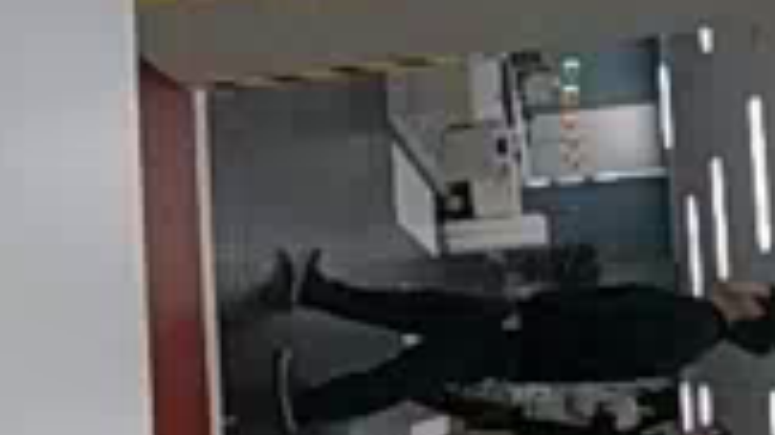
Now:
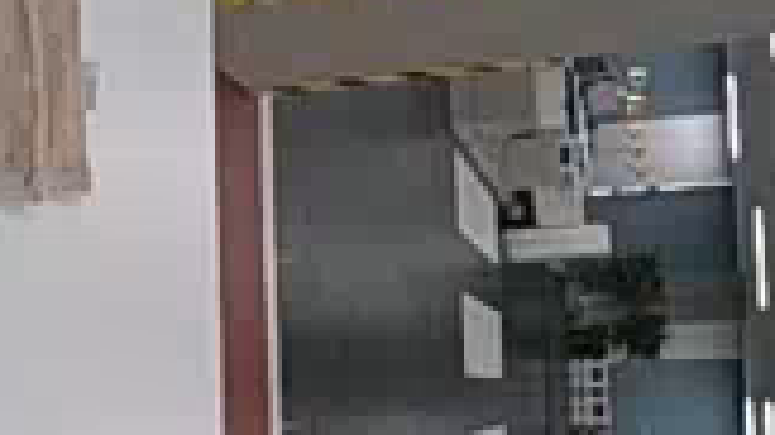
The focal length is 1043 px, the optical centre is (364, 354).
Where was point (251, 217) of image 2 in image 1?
[187, 213]
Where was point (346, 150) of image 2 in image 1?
[283, 144]
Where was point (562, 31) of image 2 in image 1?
[491, 27]
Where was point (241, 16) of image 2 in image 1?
[172, 12]
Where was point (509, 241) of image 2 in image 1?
[448, 232]
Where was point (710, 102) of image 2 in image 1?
[643, 93]
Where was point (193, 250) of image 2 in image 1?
[118, 255]
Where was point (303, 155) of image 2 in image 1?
[239, 150]
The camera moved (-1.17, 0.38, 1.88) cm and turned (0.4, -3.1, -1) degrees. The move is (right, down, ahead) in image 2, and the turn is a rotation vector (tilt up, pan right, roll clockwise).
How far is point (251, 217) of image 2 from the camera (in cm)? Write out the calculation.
Same point in image 1: (187, 213)
Lens distortion: small
Corrected for the turn = (187, 213) rotated by (-0.4, 3.1, 1) degrees = (247, 219)
Parallax in x = 247 - 251 = -4 px, too small to triangulate
Estimated depth ≈ 309.2 cm
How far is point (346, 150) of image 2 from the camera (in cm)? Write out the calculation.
Same point in image 1: (283, 144)
Lens distortion: small
Corrected for the turn = (283, 144) rotated by (-0.4, 3.1, 1) degrees = (343, 151)
Parallax in x = 343 - 346 = -3 px, too small to triangulate
Estimated depth ≈ 421.6 cm
